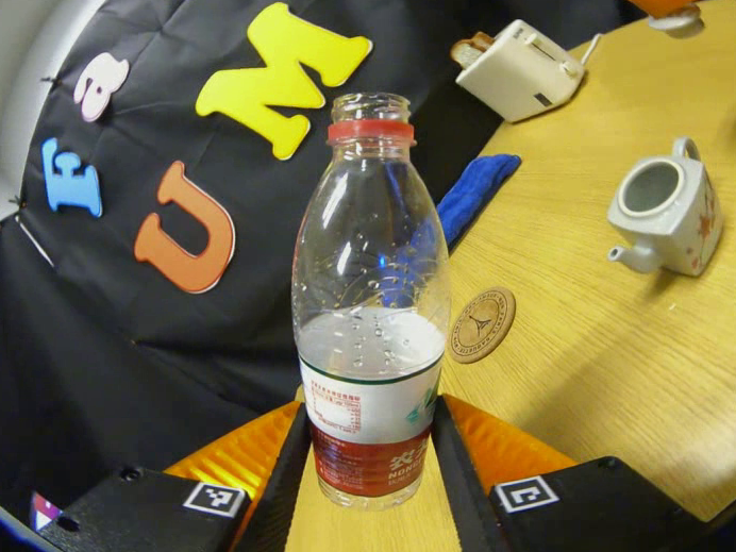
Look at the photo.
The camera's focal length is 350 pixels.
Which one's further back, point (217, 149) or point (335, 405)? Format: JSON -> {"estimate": "point (217, 149)"}
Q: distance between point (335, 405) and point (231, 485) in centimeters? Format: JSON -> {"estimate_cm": 5}
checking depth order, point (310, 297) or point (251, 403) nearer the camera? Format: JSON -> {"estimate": "point (310, 297)"}
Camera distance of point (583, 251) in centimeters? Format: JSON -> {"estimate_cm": 23}
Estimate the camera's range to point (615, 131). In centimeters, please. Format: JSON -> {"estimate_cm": 26}
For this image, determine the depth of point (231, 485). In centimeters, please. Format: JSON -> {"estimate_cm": 8}
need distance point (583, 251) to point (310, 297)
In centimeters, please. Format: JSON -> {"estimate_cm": 23}
